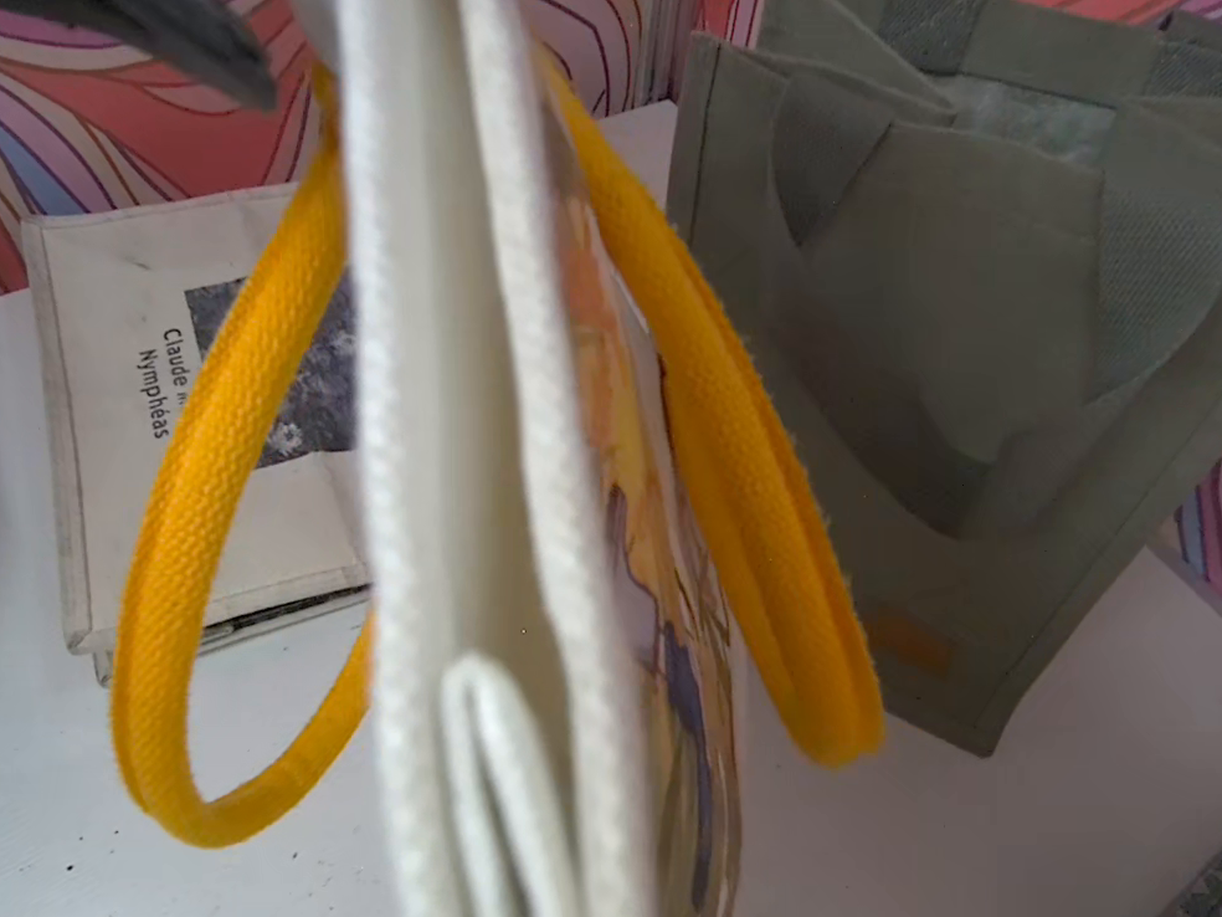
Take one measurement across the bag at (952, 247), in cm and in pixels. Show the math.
True size ≈ 26.5 cm
Opposite edges: (695, 41), (1213, 457)
Size in pixels = √((1213 − 695)² + (457 − 41)²) = 664 px
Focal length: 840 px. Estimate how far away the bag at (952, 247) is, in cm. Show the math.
Depth = focal length × true size ÷ size in pixels = 840 × 26.5 ÷ 664 = 33.5 cm
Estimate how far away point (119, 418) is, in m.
0.54
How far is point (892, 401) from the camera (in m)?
0.38
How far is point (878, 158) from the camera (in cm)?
32.1
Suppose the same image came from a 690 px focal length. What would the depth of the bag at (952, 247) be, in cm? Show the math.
Depth = focal length × true size ÷ size in pixels = 690 × 26.5 ÷ 664 = 27.5 cm
